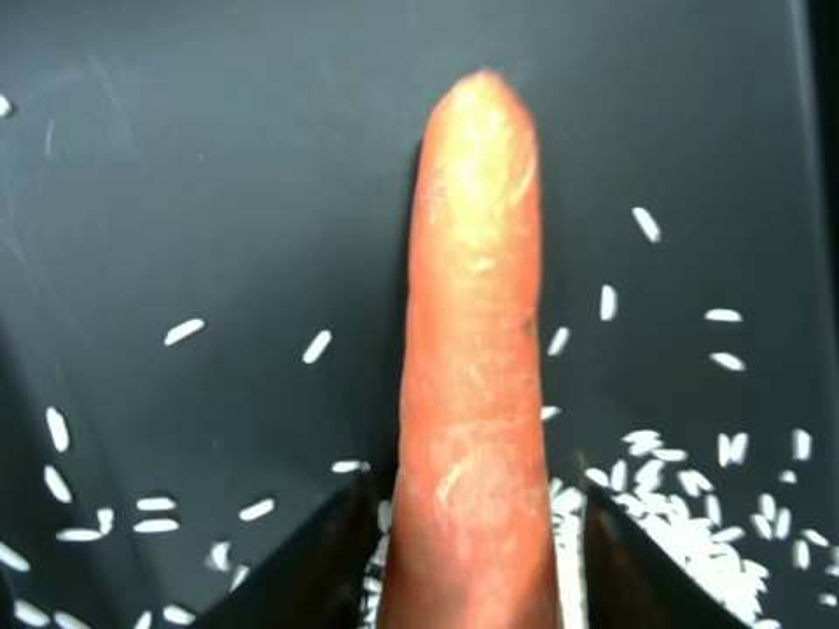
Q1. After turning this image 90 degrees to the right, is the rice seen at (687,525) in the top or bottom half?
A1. bottom

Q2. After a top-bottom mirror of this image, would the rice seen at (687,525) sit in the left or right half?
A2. right

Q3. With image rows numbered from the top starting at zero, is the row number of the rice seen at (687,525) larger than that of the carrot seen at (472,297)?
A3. yes

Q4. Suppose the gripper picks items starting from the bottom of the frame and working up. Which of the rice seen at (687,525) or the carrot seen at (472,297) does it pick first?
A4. the rice

